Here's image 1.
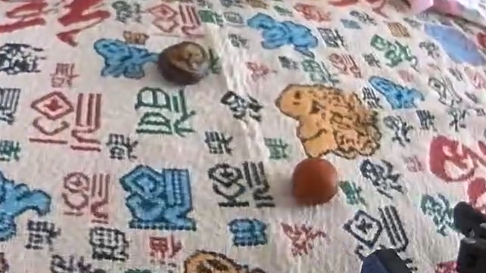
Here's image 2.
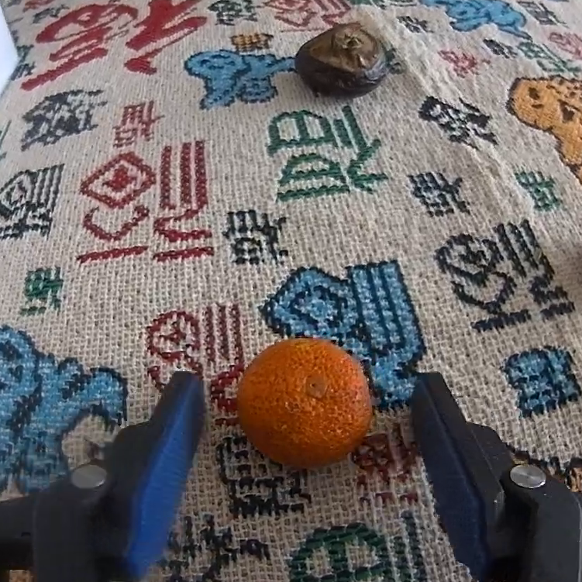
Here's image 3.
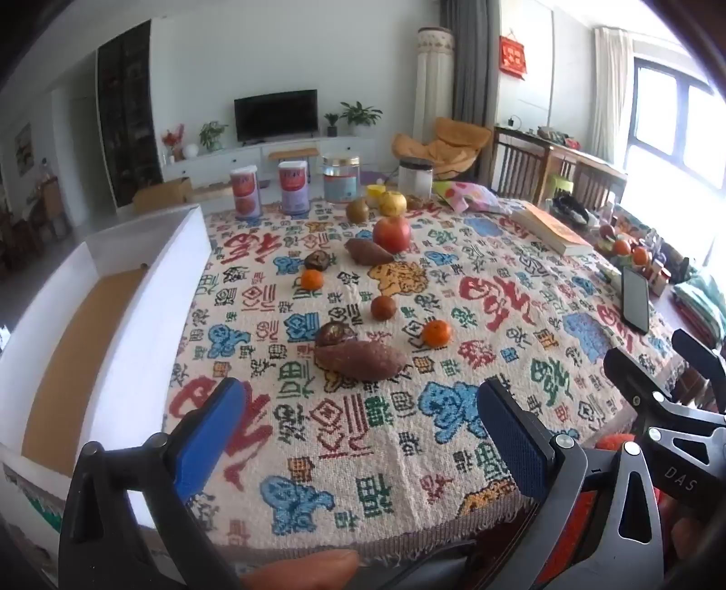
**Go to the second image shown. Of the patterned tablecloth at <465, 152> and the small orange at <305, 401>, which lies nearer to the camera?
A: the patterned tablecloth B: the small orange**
B

